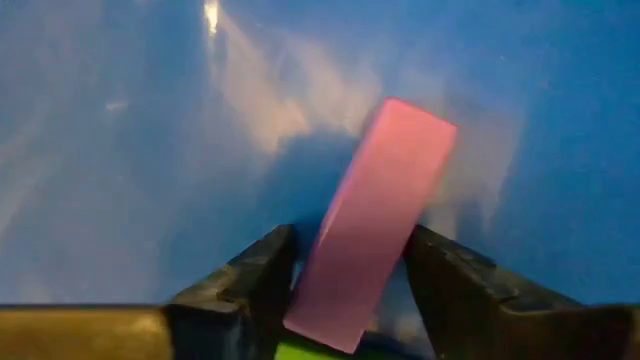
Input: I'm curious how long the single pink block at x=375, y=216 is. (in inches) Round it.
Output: About 3 inches.
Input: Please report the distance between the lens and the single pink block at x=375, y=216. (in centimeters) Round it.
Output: About 10 centimeters.
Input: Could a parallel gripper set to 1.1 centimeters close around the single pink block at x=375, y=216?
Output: No.
